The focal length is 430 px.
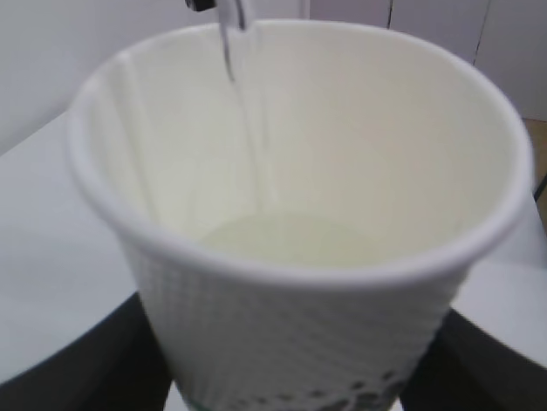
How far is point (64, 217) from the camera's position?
0.425 m

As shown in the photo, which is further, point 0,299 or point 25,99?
point 25,99

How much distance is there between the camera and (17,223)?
41.8 centimetres

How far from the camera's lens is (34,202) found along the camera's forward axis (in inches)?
17.52

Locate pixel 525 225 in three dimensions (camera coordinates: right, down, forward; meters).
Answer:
(0.229, 0.018, 0.393)

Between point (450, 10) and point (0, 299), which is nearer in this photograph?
point (0, 299)

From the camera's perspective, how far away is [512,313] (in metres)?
0.320

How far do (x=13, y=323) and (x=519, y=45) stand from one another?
157.6 centimetres

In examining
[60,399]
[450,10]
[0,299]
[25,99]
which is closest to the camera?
[60,399]

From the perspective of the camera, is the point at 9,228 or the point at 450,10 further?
the point at 450,10

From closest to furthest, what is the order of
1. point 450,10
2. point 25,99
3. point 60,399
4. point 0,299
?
point 60,399
point 0,299
point 25,99
point 450,10

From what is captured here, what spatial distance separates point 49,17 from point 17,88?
0.101m

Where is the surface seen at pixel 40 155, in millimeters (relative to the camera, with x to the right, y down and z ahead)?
(-279, -60, 517)

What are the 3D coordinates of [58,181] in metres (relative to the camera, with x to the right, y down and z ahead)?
(-0.235, -0.027, 0.473)

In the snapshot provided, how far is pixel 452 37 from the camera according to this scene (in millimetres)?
1424

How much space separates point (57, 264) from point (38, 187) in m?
0.133

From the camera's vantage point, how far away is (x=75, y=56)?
594 millimetres

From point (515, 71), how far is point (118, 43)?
4.357ft

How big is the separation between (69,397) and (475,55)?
5.376 ft

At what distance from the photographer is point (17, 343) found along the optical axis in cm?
31.4

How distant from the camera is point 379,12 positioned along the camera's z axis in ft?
4.702

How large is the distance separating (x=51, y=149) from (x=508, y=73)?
1.460 meters

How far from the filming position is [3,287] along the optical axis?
0.355 m
